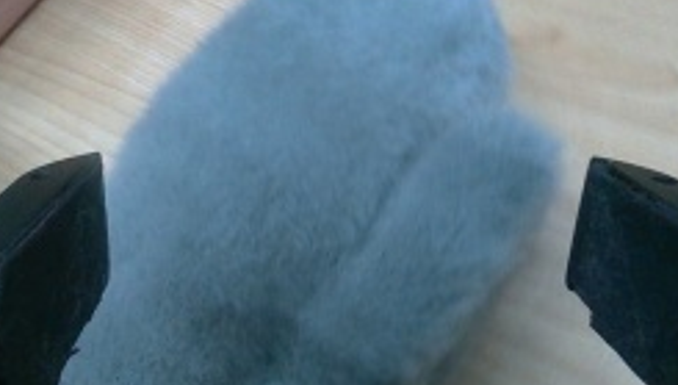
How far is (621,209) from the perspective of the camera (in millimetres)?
88

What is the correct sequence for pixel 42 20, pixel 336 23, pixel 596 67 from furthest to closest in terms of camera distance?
pixel 42 20
pixel 596 67
pixel 336 23

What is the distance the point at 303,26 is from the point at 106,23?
12.2 cm

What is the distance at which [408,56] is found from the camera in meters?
0.167

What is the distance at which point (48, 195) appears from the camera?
3.09 inches

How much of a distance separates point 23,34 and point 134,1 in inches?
2.01

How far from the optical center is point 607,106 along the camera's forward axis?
0.706ft

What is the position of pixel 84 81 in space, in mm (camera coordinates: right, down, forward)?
(-104, -45, 235)

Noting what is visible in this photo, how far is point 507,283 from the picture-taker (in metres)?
0.190

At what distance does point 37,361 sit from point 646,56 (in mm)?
221

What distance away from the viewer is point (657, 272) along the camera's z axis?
0.082 metres

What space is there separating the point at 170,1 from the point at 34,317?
208mm

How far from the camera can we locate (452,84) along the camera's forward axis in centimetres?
16.7

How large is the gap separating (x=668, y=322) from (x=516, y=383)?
0.104m

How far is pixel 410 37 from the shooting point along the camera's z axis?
16.8 cm

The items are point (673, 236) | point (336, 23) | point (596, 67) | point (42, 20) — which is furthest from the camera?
point (42, 20)

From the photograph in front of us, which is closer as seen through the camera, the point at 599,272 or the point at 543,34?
the point at 599,272

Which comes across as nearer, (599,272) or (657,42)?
(599,272)

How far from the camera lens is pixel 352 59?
0.545 feet

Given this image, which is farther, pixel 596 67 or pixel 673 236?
pixel 596 67

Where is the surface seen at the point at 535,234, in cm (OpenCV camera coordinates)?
(6.1, 1.3, 19.7)

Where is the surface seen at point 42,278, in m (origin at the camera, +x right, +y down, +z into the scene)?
(-0.037, 0.011, 0.073)

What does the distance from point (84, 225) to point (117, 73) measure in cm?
16.8
